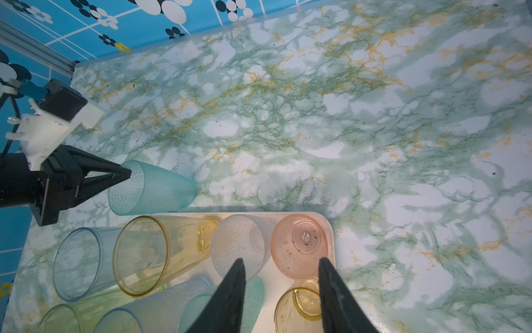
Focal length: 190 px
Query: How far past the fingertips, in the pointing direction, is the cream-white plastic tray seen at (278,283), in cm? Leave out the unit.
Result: 13
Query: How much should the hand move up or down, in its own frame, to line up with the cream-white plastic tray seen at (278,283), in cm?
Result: down 22
